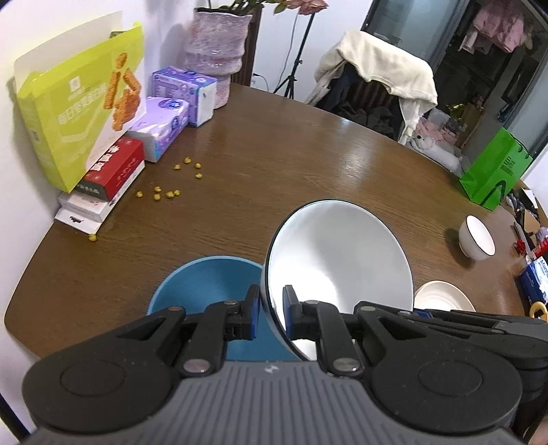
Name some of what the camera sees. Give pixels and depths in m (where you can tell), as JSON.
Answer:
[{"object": "yellow-green box", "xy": [79, 116], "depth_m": 0.224}, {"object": "blue bowl", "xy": [206, 284], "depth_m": 0.267}, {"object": "green bag", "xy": [493, 171]}, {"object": "large white bowl", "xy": [343, 253], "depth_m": 0.190}, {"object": "brown table", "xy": [274, 154], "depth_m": 0.499}, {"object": "small white bowl", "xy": [476, 238]}]

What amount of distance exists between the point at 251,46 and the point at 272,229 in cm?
96.5

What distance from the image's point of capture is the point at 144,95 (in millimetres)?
350

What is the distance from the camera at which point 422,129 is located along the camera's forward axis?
2.746 metres

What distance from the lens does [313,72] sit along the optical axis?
1.531 metres

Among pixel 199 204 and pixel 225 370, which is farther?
pixel 199 204

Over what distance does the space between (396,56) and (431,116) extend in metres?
2.735

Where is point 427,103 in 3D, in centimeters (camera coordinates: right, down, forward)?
(89.3, -72.0, 115.0)

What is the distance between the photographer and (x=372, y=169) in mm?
566

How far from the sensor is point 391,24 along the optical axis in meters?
1.303

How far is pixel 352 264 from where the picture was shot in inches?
7.46

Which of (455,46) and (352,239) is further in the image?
(455,46)

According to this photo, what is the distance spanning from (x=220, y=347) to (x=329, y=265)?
138 mm

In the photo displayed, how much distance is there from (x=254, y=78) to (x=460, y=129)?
3.373 m

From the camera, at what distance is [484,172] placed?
1.987 ft

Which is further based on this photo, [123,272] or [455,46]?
[455,46]

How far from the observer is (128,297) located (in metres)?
0.270

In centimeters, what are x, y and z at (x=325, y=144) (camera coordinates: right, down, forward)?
(12.5, -19.9, 57.4)
